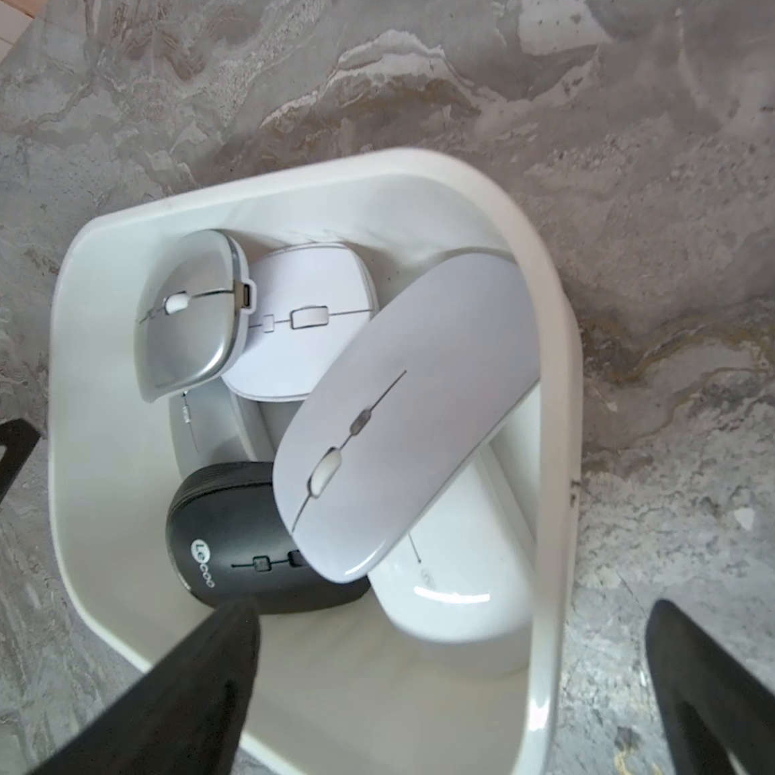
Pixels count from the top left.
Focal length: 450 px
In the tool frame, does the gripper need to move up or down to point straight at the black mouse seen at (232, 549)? For pointing at the black mouse seen at (232, 549), the required vertical shift in the tool frame is down.
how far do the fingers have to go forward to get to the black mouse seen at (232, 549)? Approximately 6.4 centimetres.
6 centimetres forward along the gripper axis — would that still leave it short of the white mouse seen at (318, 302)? yep
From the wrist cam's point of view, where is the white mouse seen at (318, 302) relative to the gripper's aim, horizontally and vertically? Go 5.3 centimetres to the left and 3.1 centimetres up.
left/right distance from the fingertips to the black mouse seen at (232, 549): Approximately 8.6 centimetres to the left.
